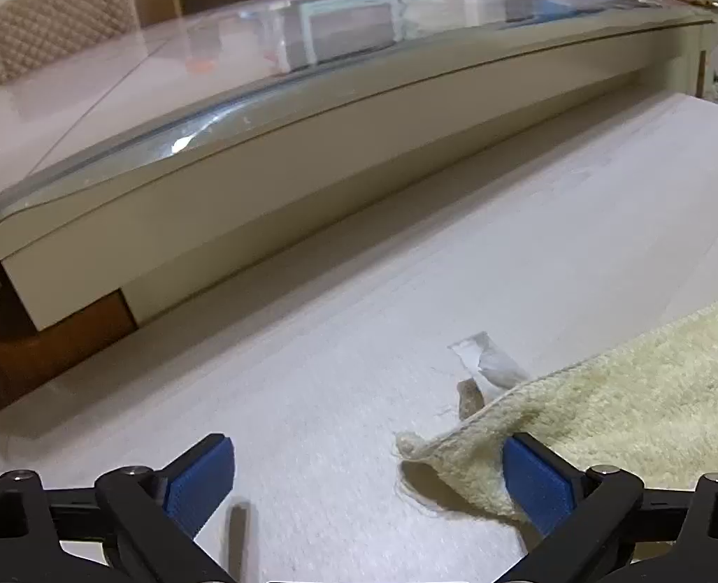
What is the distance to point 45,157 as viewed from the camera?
0.203 meters

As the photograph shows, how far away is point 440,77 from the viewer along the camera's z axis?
0.973ft

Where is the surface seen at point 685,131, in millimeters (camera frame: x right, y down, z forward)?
(286, -145, 379)

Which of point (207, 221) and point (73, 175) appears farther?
point (207, 221)

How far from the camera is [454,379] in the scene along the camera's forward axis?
19.5 centimetres

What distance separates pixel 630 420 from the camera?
0.146m

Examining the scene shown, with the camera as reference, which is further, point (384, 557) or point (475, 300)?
point (475, 300)

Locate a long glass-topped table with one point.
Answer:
(197, 134)

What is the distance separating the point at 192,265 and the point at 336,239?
81 millimetres

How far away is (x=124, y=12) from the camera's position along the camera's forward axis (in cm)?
127.0

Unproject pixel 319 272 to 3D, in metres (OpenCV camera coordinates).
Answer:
(-0.020, -0.009, 0.265)

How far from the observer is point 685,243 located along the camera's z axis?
0.248 metres

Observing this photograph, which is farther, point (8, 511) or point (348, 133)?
point (348, 133)

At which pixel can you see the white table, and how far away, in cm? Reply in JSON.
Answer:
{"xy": [364, 303], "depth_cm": 24.1}

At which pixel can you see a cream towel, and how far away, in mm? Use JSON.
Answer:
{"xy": [714, 401], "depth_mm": 152}

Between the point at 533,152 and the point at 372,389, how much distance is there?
247mm

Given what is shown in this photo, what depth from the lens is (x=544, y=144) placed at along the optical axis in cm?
37.1

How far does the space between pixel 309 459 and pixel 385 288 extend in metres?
0.100

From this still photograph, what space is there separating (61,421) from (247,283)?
0.117 meters

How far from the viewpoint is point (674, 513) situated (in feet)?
0.255
